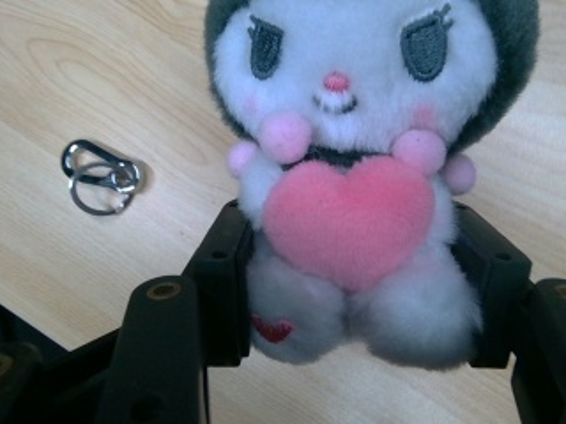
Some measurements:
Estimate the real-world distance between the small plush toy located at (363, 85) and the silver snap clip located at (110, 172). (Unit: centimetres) ~17.5 centimetres
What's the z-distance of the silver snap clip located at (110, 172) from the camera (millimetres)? Around 205 millimetres.
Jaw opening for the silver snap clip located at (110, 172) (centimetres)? The silver snap clip located at (110, 172): about 4.3 centimetres.
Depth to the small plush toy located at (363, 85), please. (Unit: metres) Around 0.077 metres.
